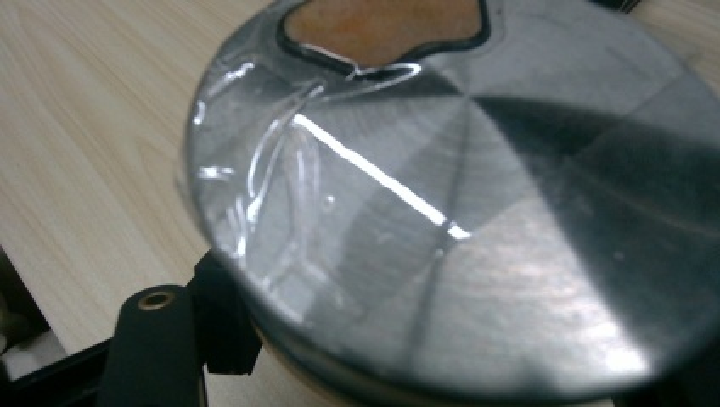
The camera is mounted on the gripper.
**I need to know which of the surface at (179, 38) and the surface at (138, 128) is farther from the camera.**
surface at (179, 38)

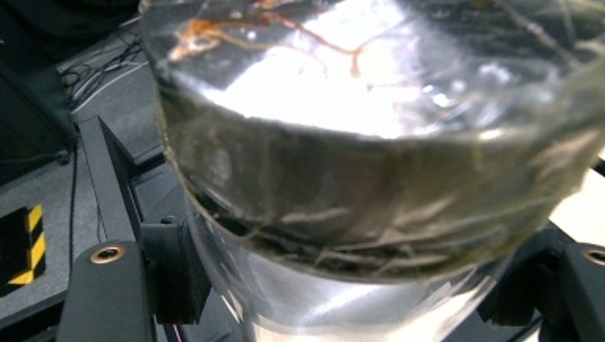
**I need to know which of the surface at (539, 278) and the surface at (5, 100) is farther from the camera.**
surface at (5, 100)

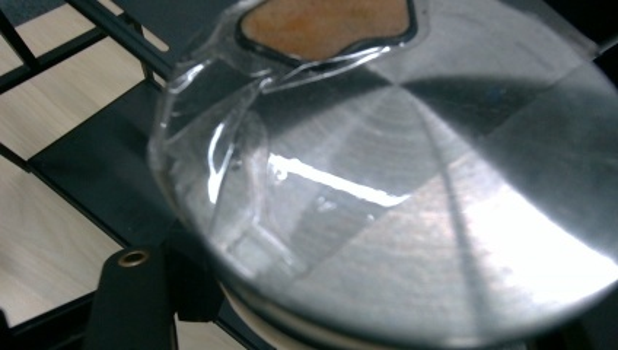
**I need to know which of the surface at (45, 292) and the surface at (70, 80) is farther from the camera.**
surface at (70, 80)

